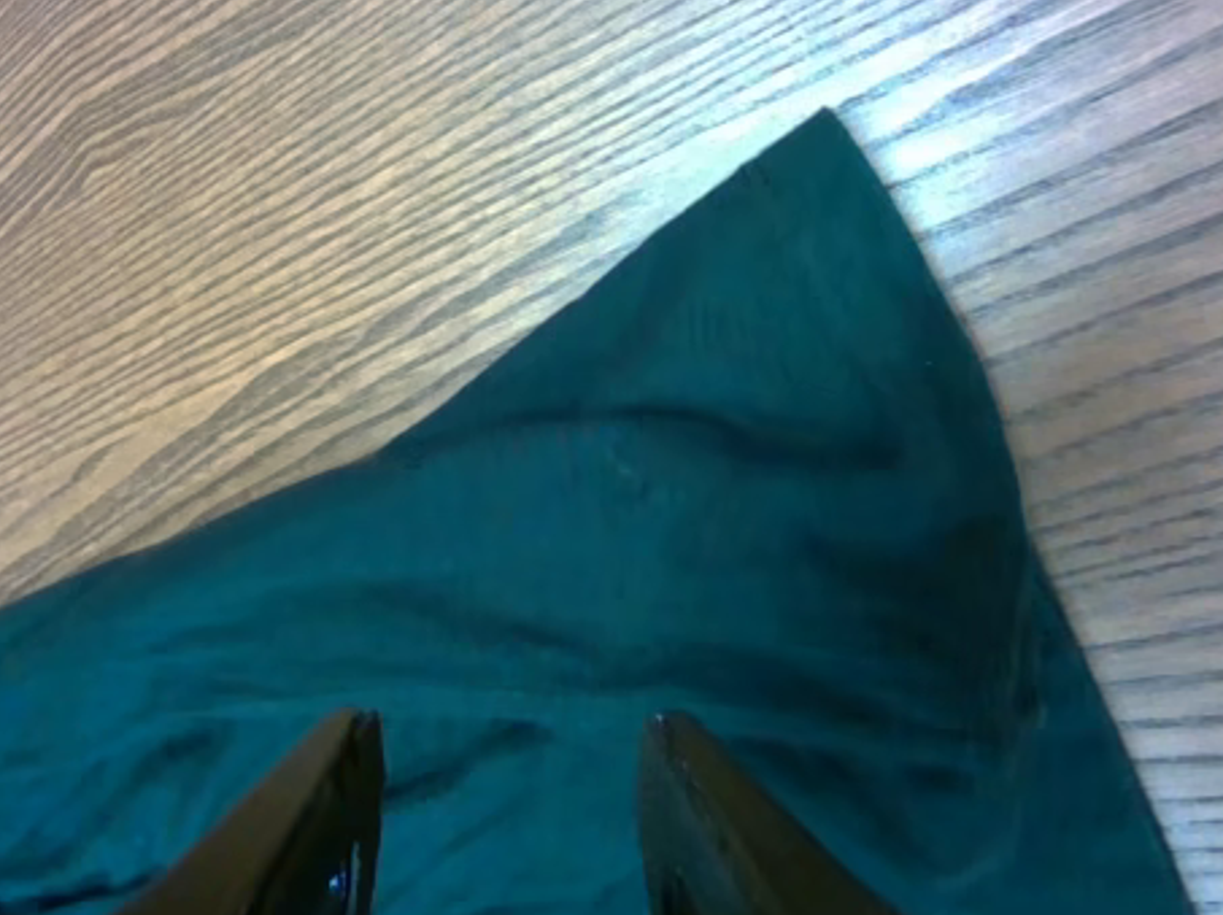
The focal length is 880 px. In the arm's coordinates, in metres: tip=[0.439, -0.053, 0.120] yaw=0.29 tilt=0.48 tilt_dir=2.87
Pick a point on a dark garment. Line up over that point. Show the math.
Dark garment: at (689, 522)
Spot straight below the gripper: (714, 502)
Error right in the picture ≈ -0.005 m
Error up in the picture ≈ -0.005 m
Picture right, in the arm's axes = (cos(yaw), sin(yaw)) = (cos(0.29), sin(0.29)) = (0.958, 0.286)
Picture up, in the arm's axes = (-sin(yaw), cos(yaw)) = (-0.286, 0.958)
Move = error right × picture right + error up × picture up = -0.005 × (0.958, 0.286) + (-0.005) × (-0.286, 0.958) = (-0.003, -0.006) m
New position = tip + move = (0.439, -0.053) + (-0.003, -0.006) = (0.436, -0.059) m
Distance to move = √((-0.003)² + (-0.006)²) = 0.007 m
Already lined up (within 0.02 m)? 0.007 < 0.02, so yes
